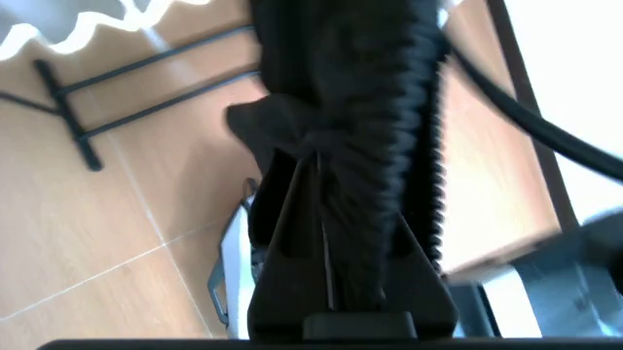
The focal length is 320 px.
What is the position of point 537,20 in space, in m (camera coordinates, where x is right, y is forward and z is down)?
(0.935, 1.296, -0.627)

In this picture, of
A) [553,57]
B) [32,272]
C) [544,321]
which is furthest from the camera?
[553,57]

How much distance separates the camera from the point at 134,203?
1160 millimetres

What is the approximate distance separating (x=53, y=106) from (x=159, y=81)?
35.1cm

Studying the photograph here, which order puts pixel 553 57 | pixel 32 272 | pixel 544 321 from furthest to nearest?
1. pixel 553 57
2. pixel 32 272
3. pixel 544 321

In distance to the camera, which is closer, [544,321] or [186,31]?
[544,321]

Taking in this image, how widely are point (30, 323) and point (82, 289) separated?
0.620 feet

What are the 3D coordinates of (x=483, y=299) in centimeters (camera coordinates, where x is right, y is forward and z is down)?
(20.9, 37.9, 15.1)

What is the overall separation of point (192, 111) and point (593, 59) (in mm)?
1552

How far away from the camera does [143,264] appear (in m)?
1.169

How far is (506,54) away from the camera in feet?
4.746

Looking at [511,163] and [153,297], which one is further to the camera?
[511,163]

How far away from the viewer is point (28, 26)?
3.351ft

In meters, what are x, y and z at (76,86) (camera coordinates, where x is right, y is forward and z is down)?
(-0.809, 1.104, -0.307)

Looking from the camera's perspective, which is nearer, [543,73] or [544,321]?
[544,321]

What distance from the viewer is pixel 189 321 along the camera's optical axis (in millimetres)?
1203

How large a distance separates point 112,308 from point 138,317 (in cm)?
9.7

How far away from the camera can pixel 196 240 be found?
120.4 cm

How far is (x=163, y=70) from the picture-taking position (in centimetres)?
116.8

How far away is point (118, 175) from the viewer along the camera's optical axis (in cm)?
114.6

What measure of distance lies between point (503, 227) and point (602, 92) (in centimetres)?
64.9

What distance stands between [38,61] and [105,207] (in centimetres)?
53.7

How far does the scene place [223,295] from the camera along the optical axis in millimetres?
1054
